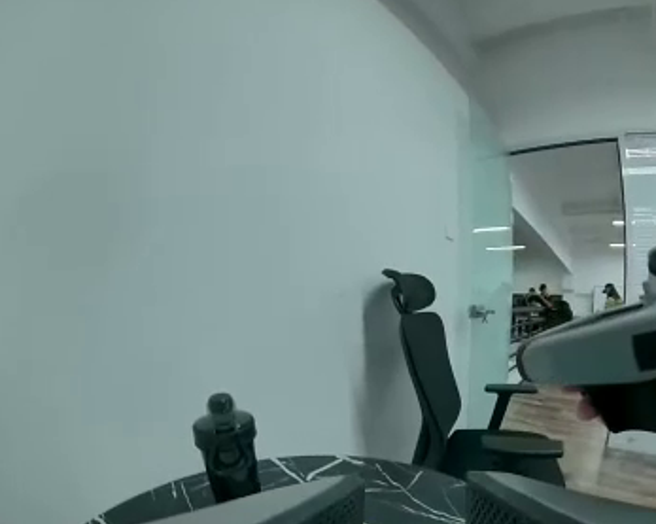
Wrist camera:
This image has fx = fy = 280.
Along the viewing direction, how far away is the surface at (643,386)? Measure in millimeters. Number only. 99
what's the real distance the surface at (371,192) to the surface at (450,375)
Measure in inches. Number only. 34.8
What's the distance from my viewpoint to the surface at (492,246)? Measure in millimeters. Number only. 2038
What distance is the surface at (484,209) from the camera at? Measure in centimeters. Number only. 199.4
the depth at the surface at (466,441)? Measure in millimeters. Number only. 950
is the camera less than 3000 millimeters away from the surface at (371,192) yes
